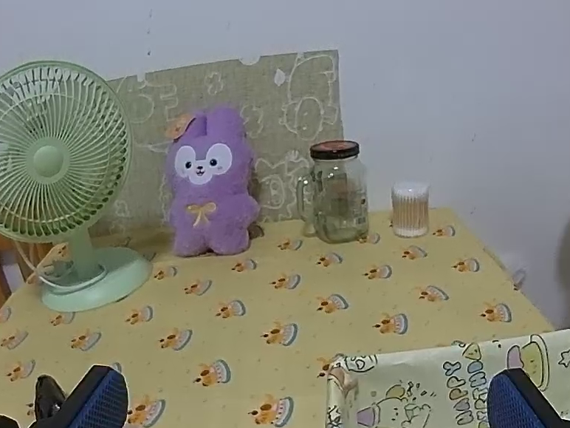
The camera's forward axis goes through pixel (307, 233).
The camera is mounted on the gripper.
Tell me the x, y and z of the purple plush toy as seen from the camera, in mm, with x right, y down, z forward.
(-143, -120, 655)

Hey, could you tell me where the small cup sits relative to the gripper camera? Give me x, y, z in mm, with the axes defined as x right, y down, z forward.
(152, -70, 652)

camera frame is x right, y down, z forward. where is the green desk fan, in mm?
(-290, -120, 436)

